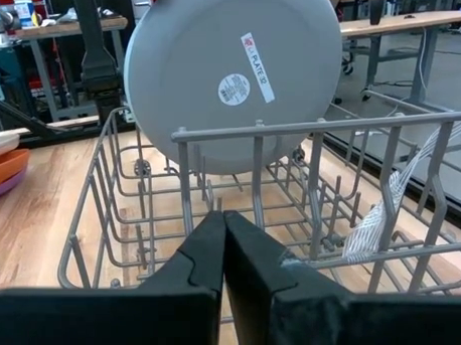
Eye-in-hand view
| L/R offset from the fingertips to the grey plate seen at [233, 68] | right: 3cm |
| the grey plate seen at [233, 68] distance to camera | 30cm |
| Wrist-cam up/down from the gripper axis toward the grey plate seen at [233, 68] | up |
